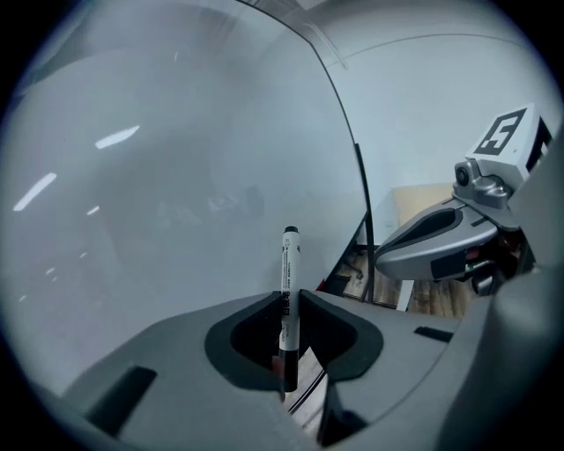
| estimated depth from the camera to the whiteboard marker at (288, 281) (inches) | 4 |
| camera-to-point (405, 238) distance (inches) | 4 |
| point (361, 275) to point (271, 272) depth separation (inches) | 40 |
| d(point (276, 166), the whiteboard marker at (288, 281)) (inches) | 6 |
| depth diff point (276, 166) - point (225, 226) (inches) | 2 |
